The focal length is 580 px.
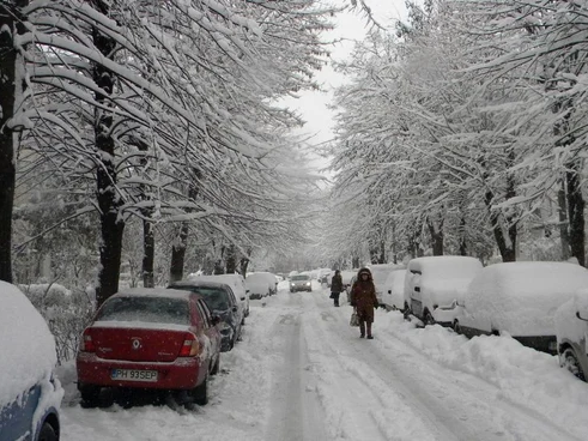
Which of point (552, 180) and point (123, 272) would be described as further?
point (123, 272)

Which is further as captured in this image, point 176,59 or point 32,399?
point 176,59

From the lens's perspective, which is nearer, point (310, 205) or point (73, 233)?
point (73, 233)

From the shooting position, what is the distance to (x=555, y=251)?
3813 cm

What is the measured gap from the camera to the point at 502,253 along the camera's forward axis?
67.1 feet

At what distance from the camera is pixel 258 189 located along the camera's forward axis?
46.7 feet

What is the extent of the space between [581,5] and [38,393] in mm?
10419

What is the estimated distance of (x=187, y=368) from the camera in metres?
7.36

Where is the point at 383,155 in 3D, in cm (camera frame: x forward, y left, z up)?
(2412, -375, 272)

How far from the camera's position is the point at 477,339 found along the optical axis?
1084cm

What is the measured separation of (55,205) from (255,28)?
32.7ft

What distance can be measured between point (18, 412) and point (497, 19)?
41.0 feet

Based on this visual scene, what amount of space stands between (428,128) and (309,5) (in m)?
11.7

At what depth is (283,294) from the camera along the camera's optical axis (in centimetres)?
4906

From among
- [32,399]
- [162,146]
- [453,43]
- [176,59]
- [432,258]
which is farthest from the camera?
[453,43]

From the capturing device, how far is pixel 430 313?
15.1 m

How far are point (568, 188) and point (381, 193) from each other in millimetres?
9764

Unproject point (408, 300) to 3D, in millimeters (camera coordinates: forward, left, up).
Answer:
(17935, -3574, -2473)

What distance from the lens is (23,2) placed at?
7.61m

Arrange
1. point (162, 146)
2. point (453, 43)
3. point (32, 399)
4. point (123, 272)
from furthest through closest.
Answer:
point (123, 272), point (453, 43), point (162, 146), point (32, 399)

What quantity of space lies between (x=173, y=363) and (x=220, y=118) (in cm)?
334

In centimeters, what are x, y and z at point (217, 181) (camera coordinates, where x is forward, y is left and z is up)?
(1073, 139, 71)

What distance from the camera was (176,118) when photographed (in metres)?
8.91
